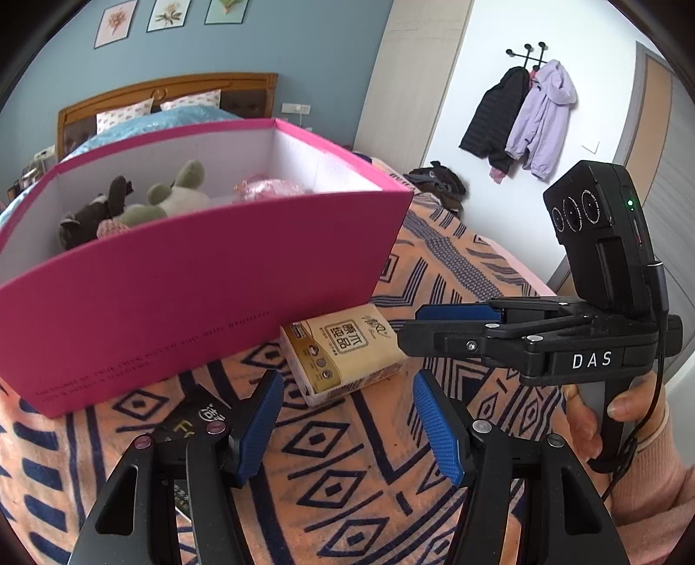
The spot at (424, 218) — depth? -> 0.397 meters
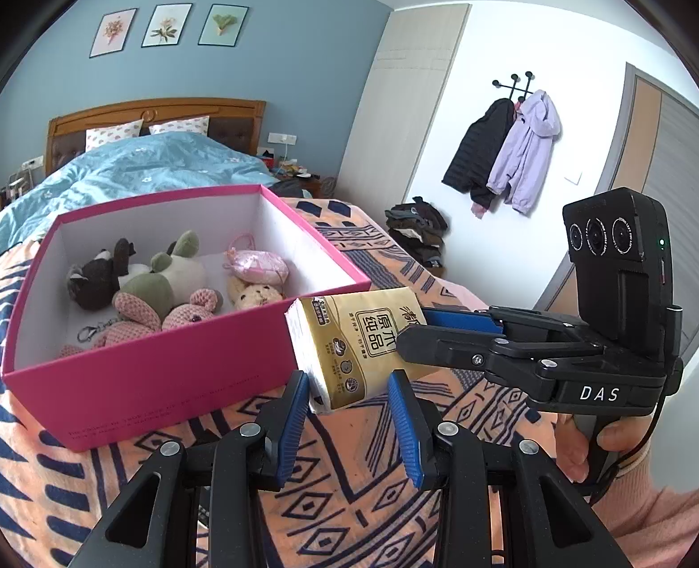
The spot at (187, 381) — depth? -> 0.155 meters
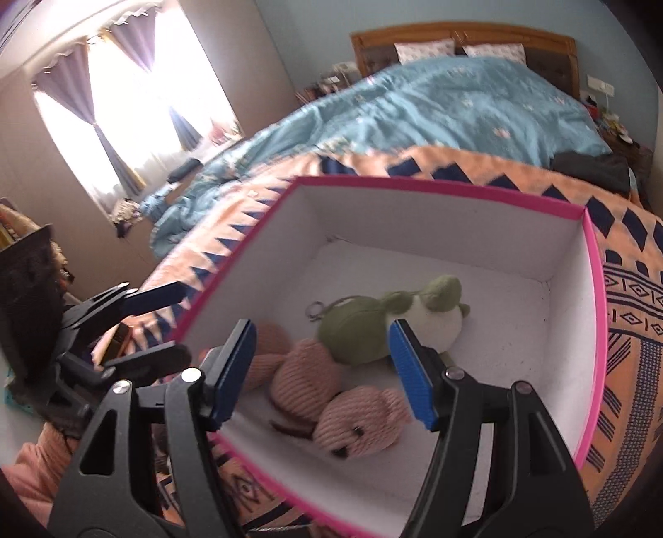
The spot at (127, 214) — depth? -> 1.595 meters
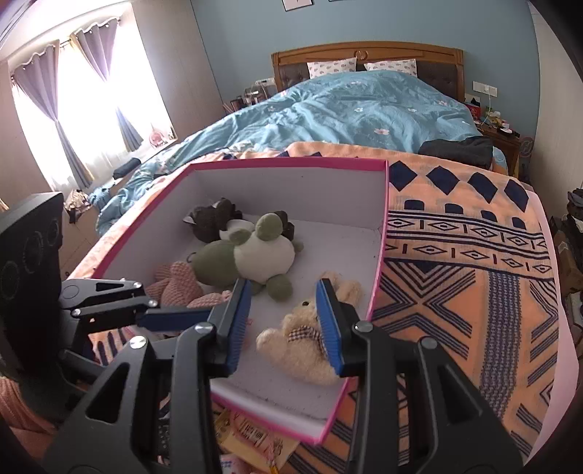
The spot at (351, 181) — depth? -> 0.236 meters
